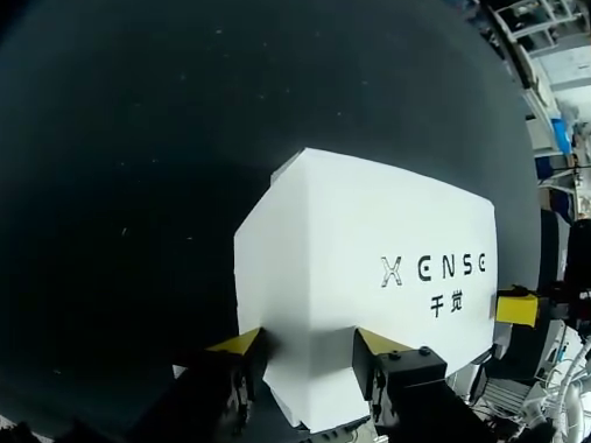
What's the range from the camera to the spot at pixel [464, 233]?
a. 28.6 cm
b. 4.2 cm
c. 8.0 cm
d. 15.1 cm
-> d
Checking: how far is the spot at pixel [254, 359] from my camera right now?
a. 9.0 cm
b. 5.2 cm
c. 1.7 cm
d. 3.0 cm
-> a
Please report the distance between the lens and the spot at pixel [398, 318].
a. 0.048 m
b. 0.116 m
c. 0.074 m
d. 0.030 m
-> b
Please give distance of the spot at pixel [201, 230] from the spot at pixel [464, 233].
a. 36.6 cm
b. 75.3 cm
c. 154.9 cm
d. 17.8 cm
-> d
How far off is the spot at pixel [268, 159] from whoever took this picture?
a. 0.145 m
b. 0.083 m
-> a
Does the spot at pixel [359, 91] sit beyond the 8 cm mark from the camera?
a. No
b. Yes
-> b
